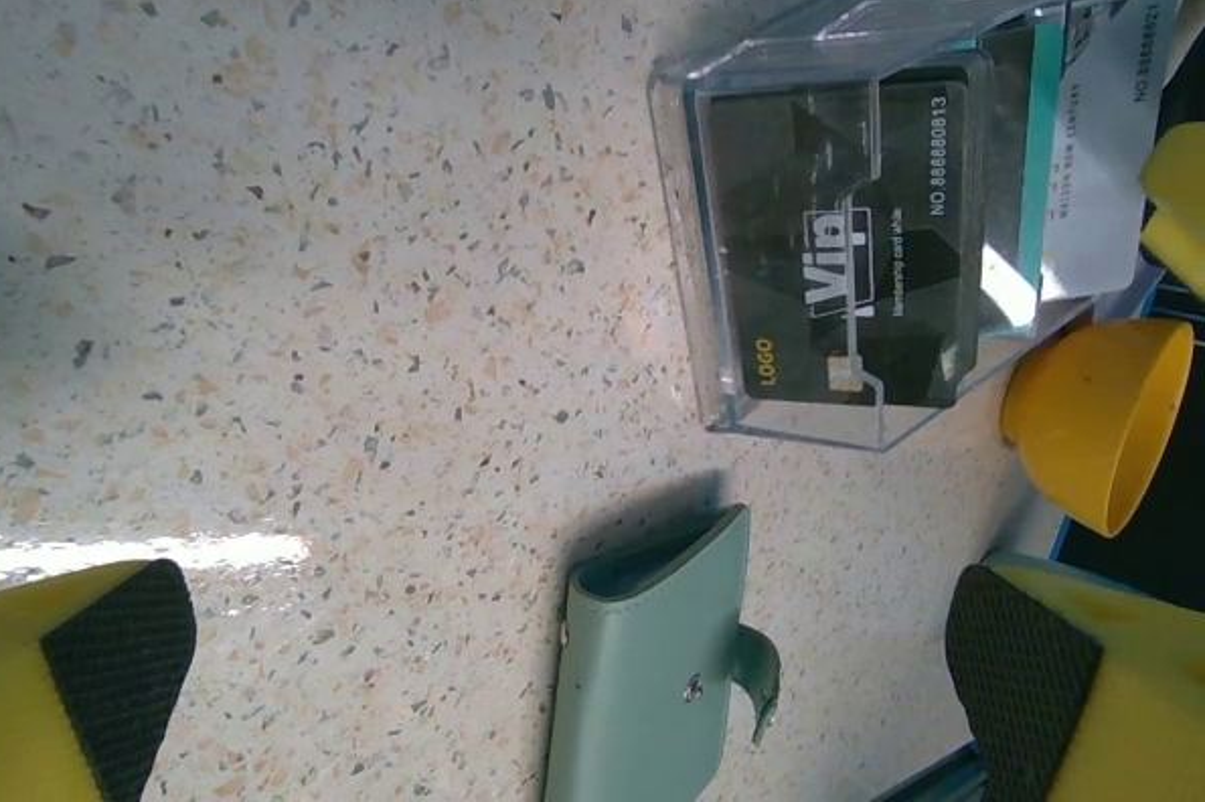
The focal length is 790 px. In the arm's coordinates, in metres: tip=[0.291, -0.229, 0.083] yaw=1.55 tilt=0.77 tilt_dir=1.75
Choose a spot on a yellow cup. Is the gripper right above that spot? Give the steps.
Yellow cup: at (1102, 420)
Going straight down, the gripper lands at: (297, 408)
Gap right in the image ~ 0.346 m
Gap up in the image ~ -0.099 m
Image right, in the arm's axes = (cos(yaw), sin(yaw)) = (cos(1.55), sin(1.55)) = (0.021, 1.000)
Image up, in the arm's axes = (-sin(yaw), cos(yaw)) = (-1.000, 0.021)
Move = gap right * image right + gap up * image up = 0.346 * (0.021, 1.000) + (-0.099) * (-1.000, 0.021) = (0.106, 0.344) m
New position = tip + move = (0.291, -0.229) + (0.106, 0.344) = (0.397, 0.115) m
Distance to move = sqrt(0.106**2 + 0.344**2) = 0.360 m
Lined up (within 0.02 m)? 0.360 >= 0.02, so no
